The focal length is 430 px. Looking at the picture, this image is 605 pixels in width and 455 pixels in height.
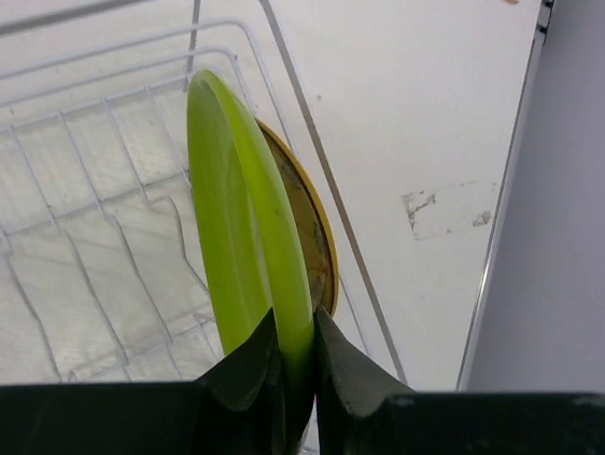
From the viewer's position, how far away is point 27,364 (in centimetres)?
28.8

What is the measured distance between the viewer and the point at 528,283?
1.389 feet

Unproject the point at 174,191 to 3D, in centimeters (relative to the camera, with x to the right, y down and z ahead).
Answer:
(-9.6, -2.7, 32.0)

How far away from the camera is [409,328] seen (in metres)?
0.39

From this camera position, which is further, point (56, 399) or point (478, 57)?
point (478, 57)

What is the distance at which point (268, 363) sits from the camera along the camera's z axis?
0.289 feet

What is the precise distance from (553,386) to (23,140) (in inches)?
18.47

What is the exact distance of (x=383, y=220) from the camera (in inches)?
15.00

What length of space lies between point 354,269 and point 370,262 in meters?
0.02

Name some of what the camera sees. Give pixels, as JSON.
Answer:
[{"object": "lime-green plate", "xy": [240, 229]}]

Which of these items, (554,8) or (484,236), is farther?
(554,8)

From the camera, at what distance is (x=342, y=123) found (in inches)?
14.42

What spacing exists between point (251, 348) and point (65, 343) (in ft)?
0.85

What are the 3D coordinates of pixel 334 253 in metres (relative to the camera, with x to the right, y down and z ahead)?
(0.015, 0.012, 0.197)

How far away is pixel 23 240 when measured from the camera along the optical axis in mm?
287

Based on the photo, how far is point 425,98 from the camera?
394 mm

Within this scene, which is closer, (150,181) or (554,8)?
(150,181)

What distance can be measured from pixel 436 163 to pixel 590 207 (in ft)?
0.48
